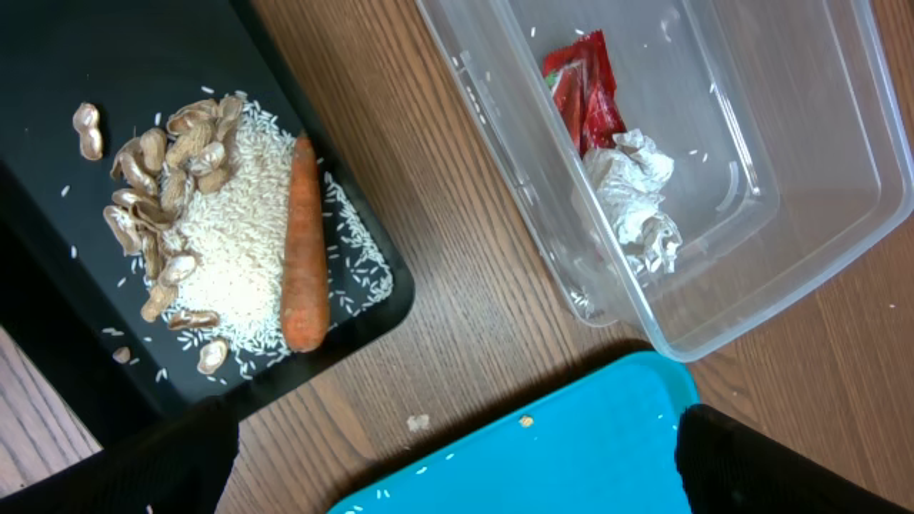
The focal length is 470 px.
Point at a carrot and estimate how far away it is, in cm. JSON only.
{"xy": [306, 304], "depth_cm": 26.3}
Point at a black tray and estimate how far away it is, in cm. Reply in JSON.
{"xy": [124, 56], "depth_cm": 25.4}
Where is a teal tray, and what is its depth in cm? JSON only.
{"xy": [586, 463], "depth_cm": 35.4}
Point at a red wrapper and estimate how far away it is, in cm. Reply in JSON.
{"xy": [576, 64], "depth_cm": 29.0}
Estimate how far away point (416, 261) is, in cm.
30.8
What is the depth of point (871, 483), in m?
0.43
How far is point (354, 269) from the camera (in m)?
0.30
